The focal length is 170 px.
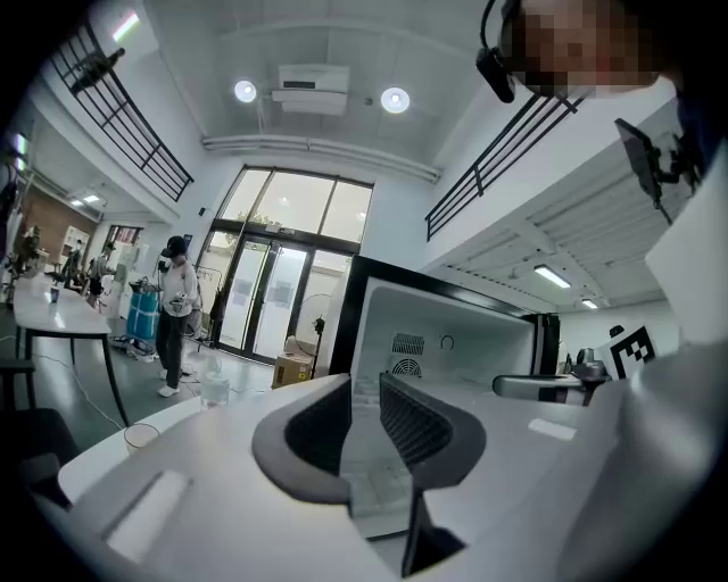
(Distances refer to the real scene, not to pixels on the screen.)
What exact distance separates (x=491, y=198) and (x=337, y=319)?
2316mm

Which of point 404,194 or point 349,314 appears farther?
point 404,194

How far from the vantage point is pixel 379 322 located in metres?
0.392

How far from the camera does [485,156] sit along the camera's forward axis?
1701 millimetres

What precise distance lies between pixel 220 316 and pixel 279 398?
3765 millimetres

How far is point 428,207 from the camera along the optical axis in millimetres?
3432

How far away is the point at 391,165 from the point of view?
3278 millimetres

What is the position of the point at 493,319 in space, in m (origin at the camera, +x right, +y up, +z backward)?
(0.223, -0.048, -0.254)

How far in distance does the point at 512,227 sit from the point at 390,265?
81.97 inches

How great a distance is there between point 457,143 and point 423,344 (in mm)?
4108

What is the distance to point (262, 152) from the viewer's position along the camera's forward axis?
3083 millimetres

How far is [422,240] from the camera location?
128.90 inches

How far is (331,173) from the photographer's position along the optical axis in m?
3.605

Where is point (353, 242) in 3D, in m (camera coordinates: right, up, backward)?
(-0.214, 1.003, -3.369)

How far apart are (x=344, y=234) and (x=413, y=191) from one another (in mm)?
1889

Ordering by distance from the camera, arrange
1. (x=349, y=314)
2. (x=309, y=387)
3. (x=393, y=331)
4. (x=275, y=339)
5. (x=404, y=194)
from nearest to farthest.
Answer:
(x=309, y=387) < (x=349, y=314) < (x=393, y=331) < (x=275, y=339) < (x=404, y=194)

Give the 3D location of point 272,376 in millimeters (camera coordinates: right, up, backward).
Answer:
(-1410, -1306, -2316)

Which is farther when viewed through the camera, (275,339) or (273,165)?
(273,165)

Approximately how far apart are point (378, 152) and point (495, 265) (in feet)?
10.693

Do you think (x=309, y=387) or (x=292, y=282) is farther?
(x=292, y=282)

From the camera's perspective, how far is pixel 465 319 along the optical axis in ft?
0.977

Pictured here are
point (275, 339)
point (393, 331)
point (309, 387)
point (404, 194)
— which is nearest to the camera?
point (309, 387)

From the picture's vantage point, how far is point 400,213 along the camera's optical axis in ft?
10.986
